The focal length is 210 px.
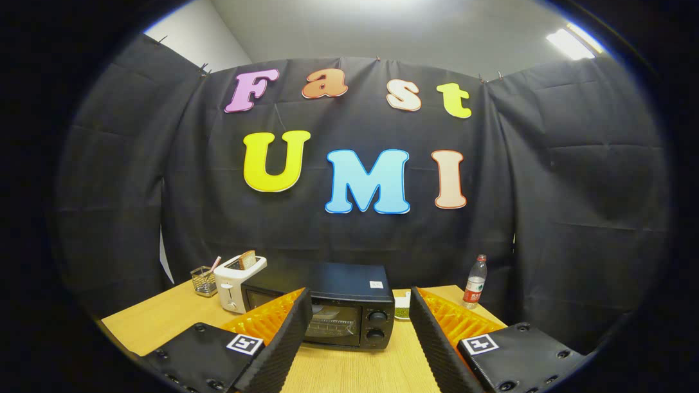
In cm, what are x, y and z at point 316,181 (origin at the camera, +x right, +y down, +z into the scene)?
(-15.1, -7.9, 96.4)

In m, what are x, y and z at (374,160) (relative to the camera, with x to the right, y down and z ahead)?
(0.116, -0.197, 0.981)

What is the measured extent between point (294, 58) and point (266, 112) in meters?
0.536

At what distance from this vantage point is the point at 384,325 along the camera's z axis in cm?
35.8

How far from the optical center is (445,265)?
91.4cm

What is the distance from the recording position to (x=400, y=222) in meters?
0.940

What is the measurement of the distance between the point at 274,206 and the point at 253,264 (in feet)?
1.224

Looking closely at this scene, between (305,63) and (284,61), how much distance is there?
6.44 inches

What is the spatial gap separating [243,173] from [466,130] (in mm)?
1222

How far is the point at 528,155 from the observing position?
0.750 meters

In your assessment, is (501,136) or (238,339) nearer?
(238,339)

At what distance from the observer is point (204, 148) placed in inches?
38.48

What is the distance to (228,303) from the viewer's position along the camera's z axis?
0.480 m

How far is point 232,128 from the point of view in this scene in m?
0.999

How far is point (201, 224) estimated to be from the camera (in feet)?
3.033

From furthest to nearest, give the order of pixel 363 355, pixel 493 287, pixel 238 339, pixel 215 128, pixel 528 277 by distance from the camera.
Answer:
pixel 215 128 > pixel 493 287 > pixel 528 277 > pixel 363 355 > pixel 238 339

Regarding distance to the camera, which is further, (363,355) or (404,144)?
(404,144)

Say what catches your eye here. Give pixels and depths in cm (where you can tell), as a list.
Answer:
- wooden table (347, 388)
- clear plastic bottle (475, 282)
- wire basket (204, 281)
- toaster oven (344, 305): 36.7 cm
- white slot toaster (236, 283): 48.9 cm
